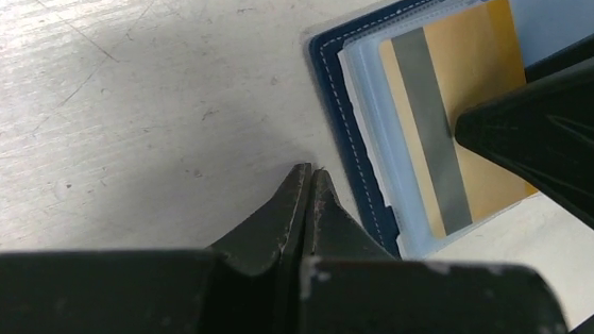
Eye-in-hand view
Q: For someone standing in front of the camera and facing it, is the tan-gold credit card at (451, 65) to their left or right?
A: Left.
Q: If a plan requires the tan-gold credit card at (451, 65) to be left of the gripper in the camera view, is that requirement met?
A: No.
